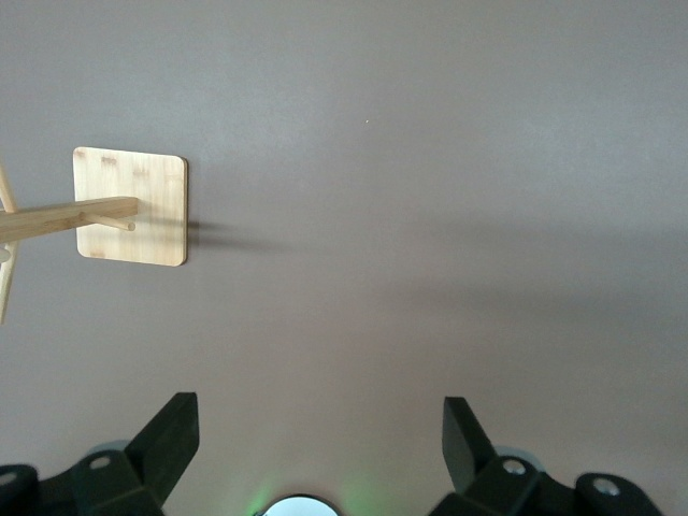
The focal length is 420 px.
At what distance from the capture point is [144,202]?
594mm

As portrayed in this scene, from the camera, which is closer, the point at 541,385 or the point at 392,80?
the point at 392,80

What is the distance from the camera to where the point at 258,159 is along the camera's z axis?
23.16 inches

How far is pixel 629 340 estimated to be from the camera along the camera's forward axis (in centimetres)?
63.2

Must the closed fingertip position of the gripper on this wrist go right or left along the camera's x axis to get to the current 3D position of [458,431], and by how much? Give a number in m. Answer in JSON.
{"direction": "right", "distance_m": 0.045}

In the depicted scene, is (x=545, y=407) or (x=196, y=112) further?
(x=545, y=407)

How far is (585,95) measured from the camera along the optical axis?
55.8 cm

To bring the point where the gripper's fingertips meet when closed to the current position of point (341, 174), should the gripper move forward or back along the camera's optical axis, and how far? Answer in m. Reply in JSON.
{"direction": "forward", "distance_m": 0.425}

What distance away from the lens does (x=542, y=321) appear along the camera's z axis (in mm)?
629

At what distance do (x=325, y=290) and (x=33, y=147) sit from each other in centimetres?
46.7

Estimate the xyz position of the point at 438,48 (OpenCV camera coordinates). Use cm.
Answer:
(12.1, -28.4, 55.0)

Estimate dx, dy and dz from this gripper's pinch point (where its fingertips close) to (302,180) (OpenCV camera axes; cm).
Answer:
(-5.3, -18.0, 42.8)

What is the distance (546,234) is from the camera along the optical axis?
0.60 meters

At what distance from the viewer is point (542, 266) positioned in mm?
611

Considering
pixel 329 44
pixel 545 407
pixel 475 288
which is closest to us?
pixel 329 44

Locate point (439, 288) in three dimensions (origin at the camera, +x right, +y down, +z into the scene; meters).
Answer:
(0.137, 0.039, 0.622)

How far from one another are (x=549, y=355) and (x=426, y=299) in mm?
214

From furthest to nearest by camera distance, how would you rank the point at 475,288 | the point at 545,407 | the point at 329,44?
the point at 545,407 > the point at 475,288 > the point at 329,44

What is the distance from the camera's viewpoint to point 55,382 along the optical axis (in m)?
0.67

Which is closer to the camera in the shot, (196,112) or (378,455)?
(196,112)

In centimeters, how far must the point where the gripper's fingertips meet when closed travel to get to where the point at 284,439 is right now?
57.7

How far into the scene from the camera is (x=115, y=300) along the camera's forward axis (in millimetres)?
640

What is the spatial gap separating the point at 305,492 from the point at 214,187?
527mm

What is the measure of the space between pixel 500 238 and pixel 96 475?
58.3 cm

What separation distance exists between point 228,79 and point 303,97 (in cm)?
10.6

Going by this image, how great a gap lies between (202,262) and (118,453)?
0.54 metres

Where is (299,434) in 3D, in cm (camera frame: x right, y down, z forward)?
(-7.9, 28.3, 68.3)
